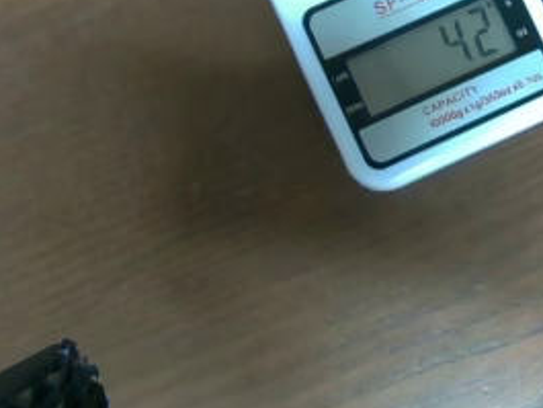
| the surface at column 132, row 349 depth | 22.7 cm |
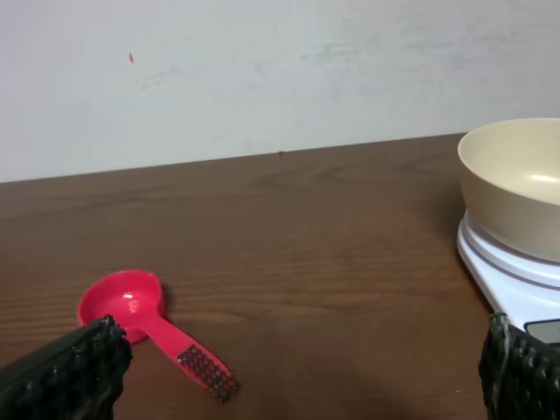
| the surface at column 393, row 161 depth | 53.8 cm |
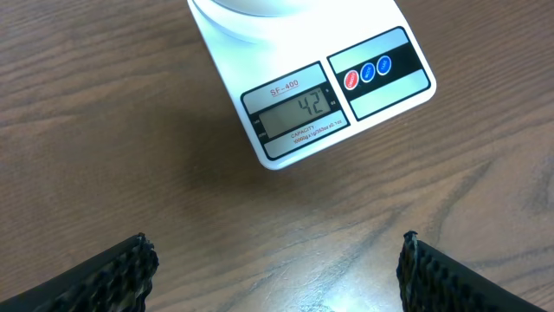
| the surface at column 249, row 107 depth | 21.0 cm |
